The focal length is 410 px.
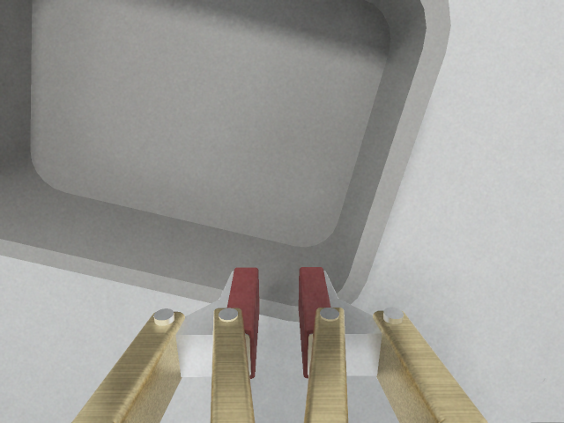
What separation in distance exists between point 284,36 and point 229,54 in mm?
26

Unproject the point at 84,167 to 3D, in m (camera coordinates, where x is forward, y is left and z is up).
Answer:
(0.212, 0.103, 0.023)

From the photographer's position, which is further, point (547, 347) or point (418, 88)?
point (547, 347)

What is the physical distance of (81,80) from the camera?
0.647 ft

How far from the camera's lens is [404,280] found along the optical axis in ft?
0.747

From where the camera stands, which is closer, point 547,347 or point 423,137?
point 423,137

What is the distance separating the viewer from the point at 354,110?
195 mm

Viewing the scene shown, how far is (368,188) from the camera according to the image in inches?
6.36

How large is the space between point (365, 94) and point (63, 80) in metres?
0.145

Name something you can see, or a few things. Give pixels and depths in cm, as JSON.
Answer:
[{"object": "bin", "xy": [211, 137], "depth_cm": 20.3}]

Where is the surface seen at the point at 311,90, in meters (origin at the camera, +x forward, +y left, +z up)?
(0.193, -0.014, 0.057)

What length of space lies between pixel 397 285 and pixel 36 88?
21.3 centimetres

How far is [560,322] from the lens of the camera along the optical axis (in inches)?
9.10

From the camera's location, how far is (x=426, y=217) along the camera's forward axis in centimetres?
21.4

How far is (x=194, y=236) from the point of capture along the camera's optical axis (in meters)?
0.204

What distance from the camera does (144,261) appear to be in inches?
6.79

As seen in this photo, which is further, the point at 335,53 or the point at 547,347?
the point at 547,347

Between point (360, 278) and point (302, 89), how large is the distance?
9.2cm
